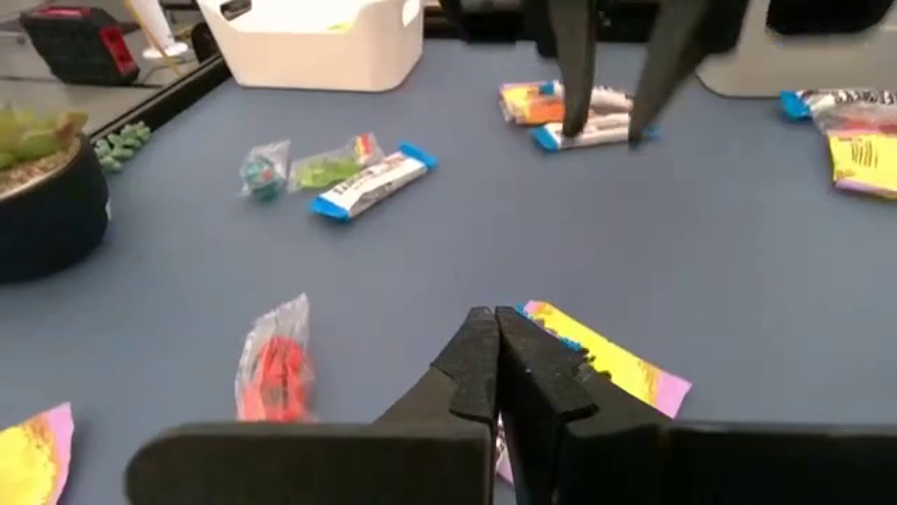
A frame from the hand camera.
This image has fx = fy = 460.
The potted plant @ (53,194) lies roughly 25.6 centimeters from the fingertips.
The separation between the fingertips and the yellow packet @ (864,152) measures 33.9 centimeters.
